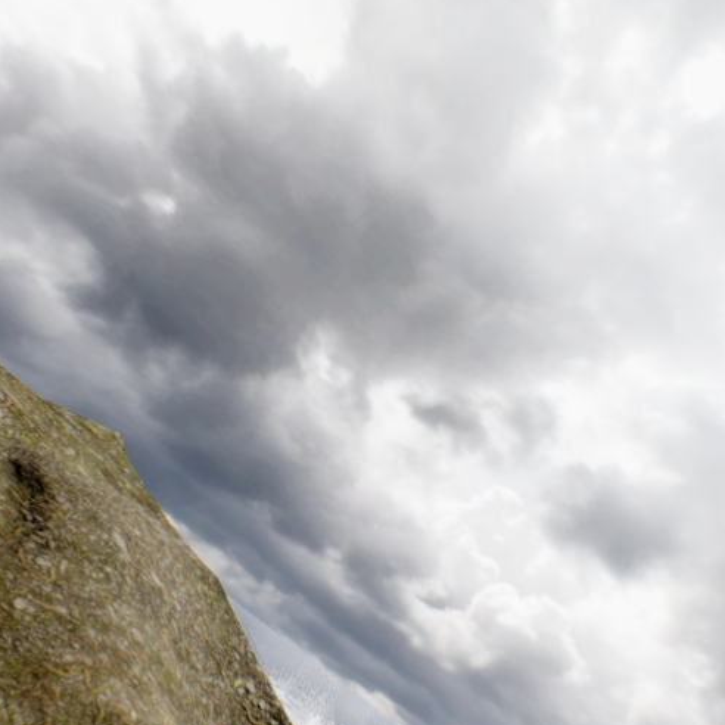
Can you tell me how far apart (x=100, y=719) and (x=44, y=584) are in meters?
8.17

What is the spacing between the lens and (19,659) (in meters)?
19.8

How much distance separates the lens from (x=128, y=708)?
21.3 meters

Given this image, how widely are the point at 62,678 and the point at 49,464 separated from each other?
64.7 feet

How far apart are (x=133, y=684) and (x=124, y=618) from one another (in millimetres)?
5066

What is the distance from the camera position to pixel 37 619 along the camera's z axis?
2238 centimetres

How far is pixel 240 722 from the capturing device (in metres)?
36.0

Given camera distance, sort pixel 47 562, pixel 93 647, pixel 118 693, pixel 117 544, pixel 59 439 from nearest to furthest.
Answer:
pixel 118 693 < pixel 93 647 < pixel 47 562 < pixel 117 544 < pixel 59 439

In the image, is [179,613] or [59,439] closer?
[179,613]

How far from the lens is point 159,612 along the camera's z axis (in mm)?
33376

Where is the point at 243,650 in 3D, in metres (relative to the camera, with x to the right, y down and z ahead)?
(-10.55, 26.18, 43.27)

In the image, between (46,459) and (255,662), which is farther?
(255,662)

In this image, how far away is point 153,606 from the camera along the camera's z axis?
33.0 meters

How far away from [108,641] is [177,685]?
7906mm

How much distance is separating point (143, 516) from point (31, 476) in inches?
761

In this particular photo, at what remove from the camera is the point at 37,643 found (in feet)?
69.4

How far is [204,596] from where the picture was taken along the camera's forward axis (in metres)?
45.2

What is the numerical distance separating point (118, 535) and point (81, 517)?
2940mm

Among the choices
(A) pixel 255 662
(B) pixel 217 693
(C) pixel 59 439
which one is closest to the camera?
(B) pixel 217 693

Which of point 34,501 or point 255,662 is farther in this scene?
point 255,662

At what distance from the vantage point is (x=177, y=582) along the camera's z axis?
4050 cm

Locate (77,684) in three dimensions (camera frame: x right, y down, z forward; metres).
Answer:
(-11.73, 13.42, 20.37)

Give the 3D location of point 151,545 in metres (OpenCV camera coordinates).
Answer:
(-16.94, 14.96, 39.46)
